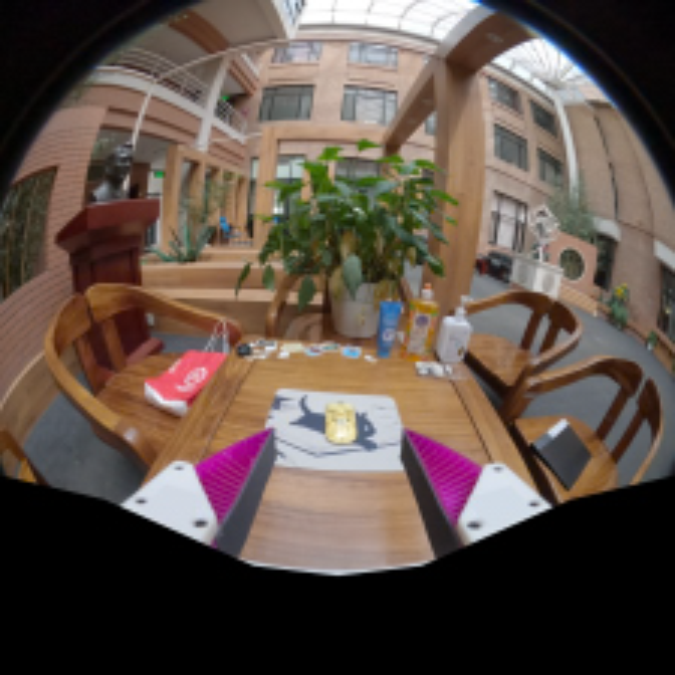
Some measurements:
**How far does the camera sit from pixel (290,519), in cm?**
Close to 29.5 cm.

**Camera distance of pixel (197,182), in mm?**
4524 mm, roughly.

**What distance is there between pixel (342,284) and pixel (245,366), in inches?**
My estimate is 22.7 in.

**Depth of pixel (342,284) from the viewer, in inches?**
Roughly 42.0 in from the viewpoint.

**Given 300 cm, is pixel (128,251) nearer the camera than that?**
Yep.

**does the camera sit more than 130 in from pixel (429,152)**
Yep.

